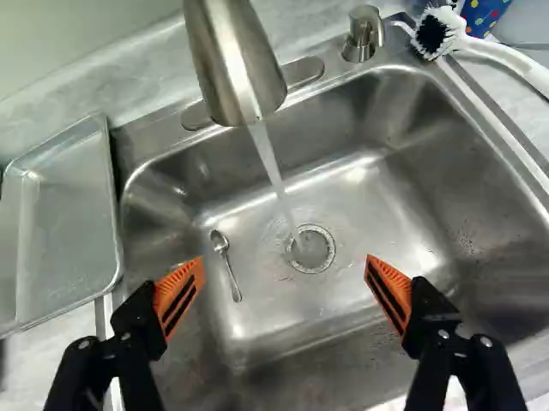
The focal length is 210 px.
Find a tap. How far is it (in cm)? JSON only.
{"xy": [241, 80], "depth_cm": 10.5}
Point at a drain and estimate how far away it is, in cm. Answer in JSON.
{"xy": [311, 260], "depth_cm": 45.4}
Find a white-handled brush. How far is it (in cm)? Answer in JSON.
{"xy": [441, 34], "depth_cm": 27.6}
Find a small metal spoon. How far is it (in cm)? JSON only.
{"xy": [220, 241], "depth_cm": 47.8}
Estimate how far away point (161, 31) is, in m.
0.298
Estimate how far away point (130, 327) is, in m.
0.104
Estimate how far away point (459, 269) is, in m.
0.373
